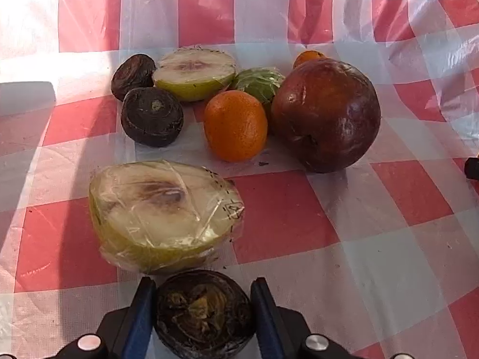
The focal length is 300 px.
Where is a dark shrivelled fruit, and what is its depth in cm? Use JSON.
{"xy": [205, 320], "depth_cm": 10.0}
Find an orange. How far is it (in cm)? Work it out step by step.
Pixel: (234, 117)
Edges: (204, 133), (266, 118)
Span in pixels = sqrt((266 - 204)**2 + (133 - 118)**2) = 64 px
Real span ~ 3.5 cm
Depth = focal length * real span / span in pixels = 300 * 3.5 / 64 = 16.4 cm
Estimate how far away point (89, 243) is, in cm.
14.3
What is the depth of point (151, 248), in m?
0.102
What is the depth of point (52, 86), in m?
0.223
